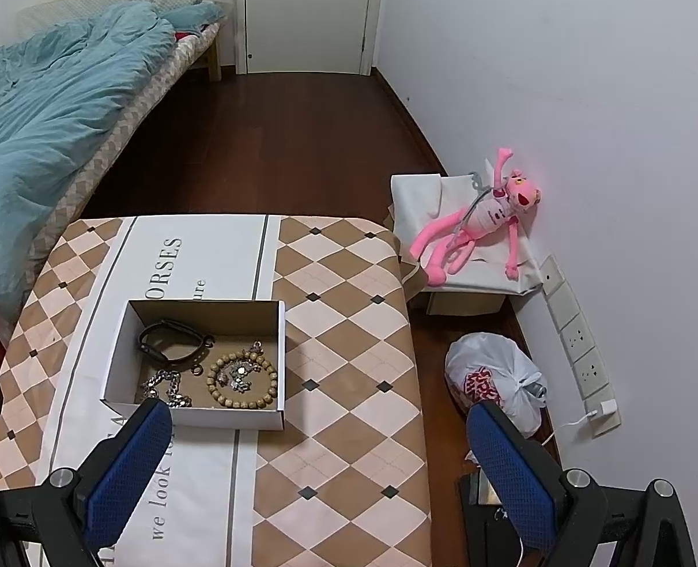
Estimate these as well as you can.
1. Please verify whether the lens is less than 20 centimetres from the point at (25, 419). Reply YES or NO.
NO
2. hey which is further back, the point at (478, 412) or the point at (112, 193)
the point at (112, 193)
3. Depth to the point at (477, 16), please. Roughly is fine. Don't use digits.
ninety-one centimetres
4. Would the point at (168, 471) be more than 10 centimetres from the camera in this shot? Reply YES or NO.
YES
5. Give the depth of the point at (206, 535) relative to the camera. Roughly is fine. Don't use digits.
twenty-six centimetres
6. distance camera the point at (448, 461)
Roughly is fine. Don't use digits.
seventy-five centimetres
